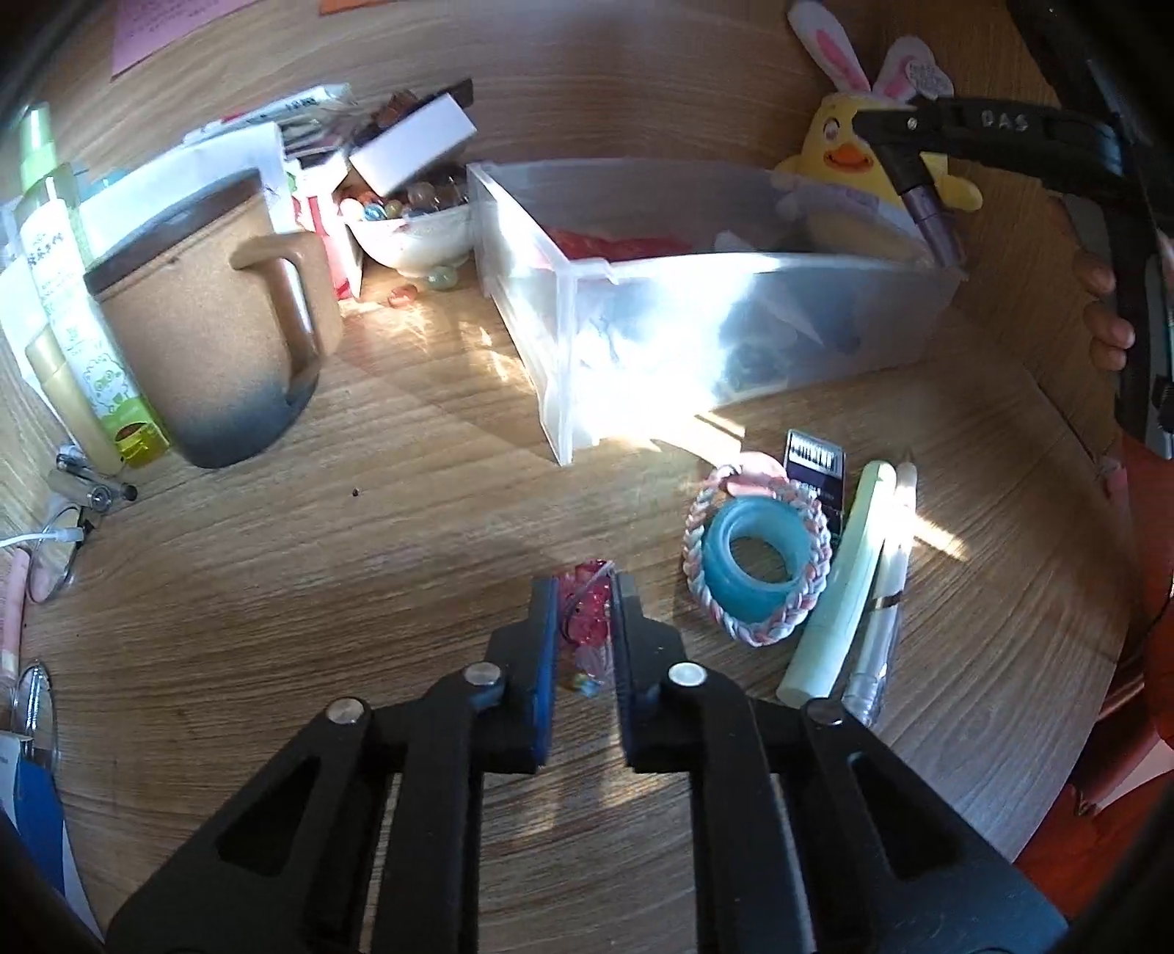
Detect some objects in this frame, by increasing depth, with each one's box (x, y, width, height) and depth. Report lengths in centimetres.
1. clear pen: [842, 461, 75, 265], 10.6 cm
2. braided bracelet: [682, 465, 149, 182], 11.7 cm
3. clear plastic bin: [469, 159, 491, 306], 13.8 cm
4. blue tape roll: [701, 496, 111, 128], 14.1 cm
5. white bowl: [348, 203, 125, 74], 23.0 cm

